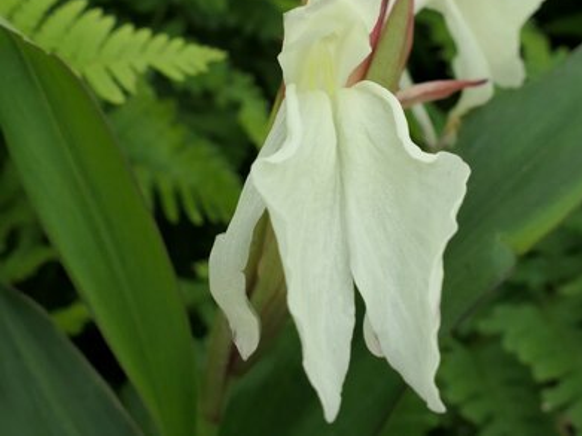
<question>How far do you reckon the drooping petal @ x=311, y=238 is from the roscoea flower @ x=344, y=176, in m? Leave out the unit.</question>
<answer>0.012</answer>
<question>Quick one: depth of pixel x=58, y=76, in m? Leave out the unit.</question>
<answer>0.274</answer>
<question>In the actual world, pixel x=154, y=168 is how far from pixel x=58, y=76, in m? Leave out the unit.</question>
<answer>0.091</answer>
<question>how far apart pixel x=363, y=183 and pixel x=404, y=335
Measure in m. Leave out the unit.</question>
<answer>0.023</answer>
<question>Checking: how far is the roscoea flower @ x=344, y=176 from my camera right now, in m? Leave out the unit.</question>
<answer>0.252</answer>
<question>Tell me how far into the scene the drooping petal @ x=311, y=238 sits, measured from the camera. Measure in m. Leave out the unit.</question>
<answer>0.246</answer>
